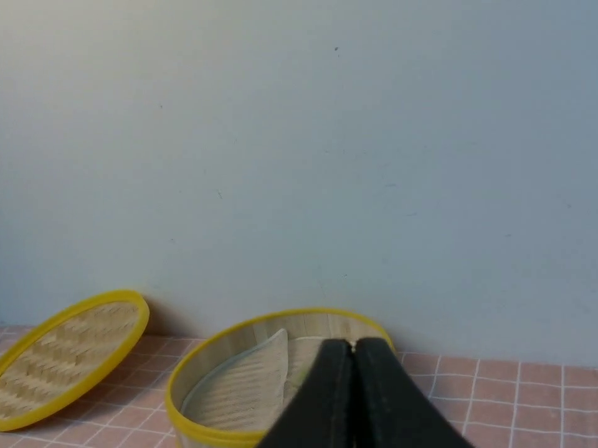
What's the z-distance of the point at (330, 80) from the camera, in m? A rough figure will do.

Estimated at 0.67 m.

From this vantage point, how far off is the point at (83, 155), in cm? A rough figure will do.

87 cm, roughly.

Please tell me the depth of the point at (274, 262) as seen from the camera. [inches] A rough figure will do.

Close to 31 in.

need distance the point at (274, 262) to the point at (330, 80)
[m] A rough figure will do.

0.27 m or so.

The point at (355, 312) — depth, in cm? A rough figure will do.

Looks like 77 cm.

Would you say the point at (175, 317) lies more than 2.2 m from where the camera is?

No

